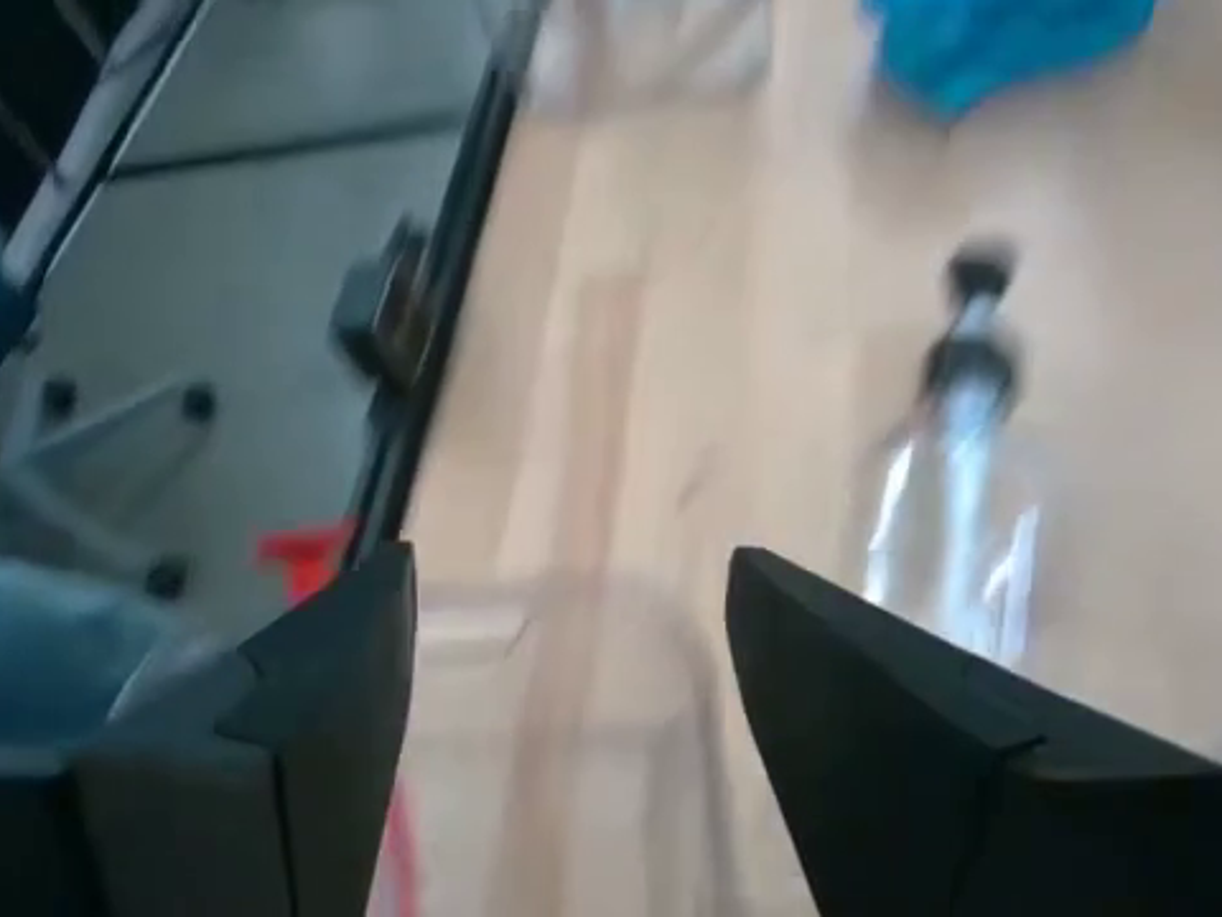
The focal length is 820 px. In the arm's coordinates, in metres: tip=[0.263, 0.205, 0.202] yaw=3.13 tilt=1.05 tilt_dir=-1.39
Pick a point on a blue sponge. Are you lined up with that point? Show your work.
Blue sponge: at (963, 49)
Going straight down, the gripper lands at: (730, 878)
Gap right in the image: about 0.167 m
Gap up in the image: about 0.335 m
Image right, in the arm's axes = (cos(yaw), sin(yaw)) = (cos(3.13), sin(3.13)) = (-1.000, 0.012)
Image up, in the arm's axes = (-sin(yaw), cos(yaw)) = (-0.012, -1.000)
Move = gap right * image right + gap up * image up = 0.167 * (-1.000, 0.012) + 0.335 * (-0.012, -1.000) = (-0.171, -0.333) m
New position = tip + move = (0.263, 0.205) + (-0.171, -0.333) = (0.092, -0.128) m
Length of the move = sqrt((-0.171)^2 + (-0.333)^2) = 0.374 m
Lined up (within 0.02 m)? 0.374 >= 0.02, so no
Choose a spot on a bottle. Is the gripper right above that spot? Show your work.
Bottle: at (945, 520)
Going straight down, the gripper lands at: (730, 878)
Gap right in the image: about 0.096 m
Gap up in the image: about 0.113 m
Image right, in the arm's axes = (cos(yaw), sin(yaw)) = (cos(3.13), sin(3.13)) = (-1.000, 0.012)
Image up, in the arm's axes = (-sin(yaw), cos(yaw)) = (-0.012, -1.000)
Move = gap right * image right + gap up * image up = 0.096 * (-1.000, 0.012) + 0.113 * (-0.012, -1.000) = (-0.097, -0.112) m
New position = tip + move = (0.263, 0.205) + (-0.097, -0.112) = (0.166, 0.093) m
Length of the move = sqrt((-0.097)^2 + (-0.112)^2) = 0.148 m
Lined up (within 0.02 m)? 0.148 >= 0.02, so no
